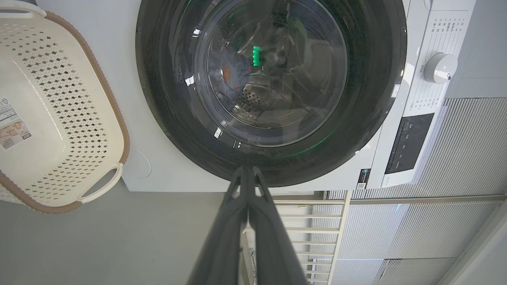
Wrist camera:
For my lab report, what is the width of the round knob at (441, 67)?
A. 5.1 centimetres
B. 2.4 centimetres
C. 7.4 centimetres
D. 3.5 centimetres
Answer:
A.
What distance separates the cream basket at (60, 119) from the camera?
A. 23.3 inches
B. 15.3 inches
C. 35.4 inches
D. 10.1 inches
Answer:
B.
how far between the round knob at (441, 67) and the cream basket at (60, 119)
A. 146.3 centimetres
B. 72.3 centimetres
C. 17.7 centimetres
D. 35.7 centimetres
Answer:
B.
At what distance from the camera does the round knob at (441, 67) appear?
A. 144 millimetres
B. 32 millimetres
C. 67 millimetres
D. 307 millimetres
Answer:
D.
